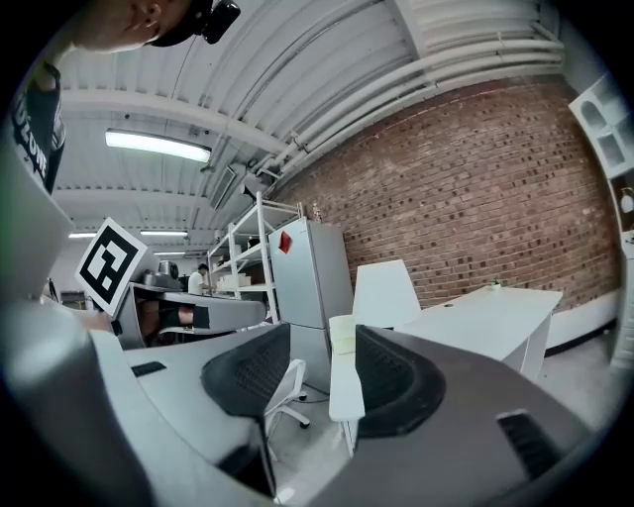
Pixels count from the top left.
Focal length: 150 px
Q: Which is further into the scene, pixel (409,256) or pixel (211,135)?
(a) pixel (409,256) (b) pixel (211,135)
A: b
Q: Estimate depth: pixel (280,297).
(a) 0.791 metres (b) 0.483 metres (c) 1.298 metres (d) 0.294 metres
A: c
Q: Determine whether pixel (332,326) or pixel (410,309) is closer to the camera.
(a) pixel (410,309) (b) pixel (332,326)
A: a
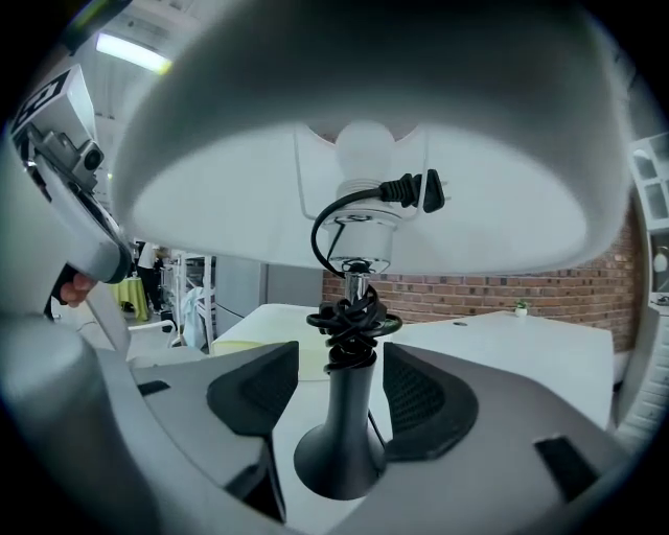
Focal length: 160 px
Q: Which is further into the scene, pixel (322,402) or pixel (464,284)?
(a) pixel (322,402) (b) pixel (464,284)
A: b
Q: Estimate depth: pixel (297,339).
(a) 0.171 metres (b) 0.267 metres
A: b
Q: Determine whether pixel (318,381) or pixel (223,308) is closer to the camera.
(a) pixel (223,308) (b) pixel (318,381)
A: b
